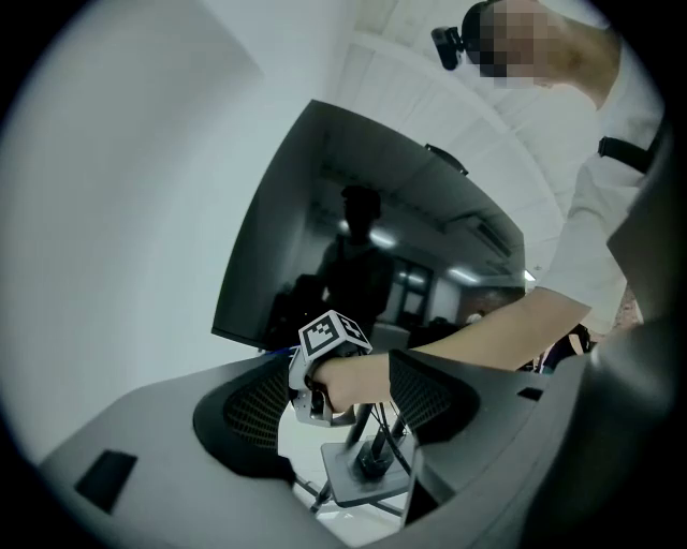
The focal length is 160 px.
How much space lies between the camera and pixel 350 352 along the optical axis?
0.709 ft

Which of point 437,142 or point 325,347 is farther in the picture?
point 437,142

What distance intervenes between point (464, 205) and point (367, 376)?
23.81 inches

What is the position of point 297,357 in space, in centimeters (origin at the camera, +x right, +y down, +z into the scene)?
(-6.2, 12.0, 20.8)

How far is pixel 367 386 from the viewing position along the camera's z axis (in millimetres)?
179

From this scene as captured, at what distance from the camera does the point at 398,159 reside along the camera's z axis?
0.402 meters

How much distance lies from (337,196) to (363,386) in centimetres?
36.8

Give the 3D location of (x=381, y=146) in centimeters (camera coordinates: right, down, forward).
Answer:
(11.2, -36.3, 39.0)

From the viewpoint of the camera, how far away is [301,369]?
0.192 meters

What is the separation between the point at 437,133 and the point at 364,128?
1.544 metres

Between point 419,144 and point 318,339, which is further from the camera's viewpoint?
point 419,144

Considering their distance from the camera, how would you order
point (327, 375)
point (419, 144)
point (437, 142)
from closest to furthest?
1. point (327, 375)
2. point (419, 144)
3. point (437, 142)

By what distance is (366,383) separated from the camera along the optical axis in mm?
180

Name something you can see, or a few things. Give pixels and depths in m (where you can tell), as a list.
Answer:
- TV (355,258)
- marker cube (333,335): 0.209 m

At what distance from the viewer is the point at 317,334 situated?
0.729ft

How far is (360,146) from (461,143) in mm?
1719

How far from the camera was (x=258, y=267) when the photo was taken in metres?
0.301

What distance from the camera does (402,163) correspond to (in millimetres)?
404
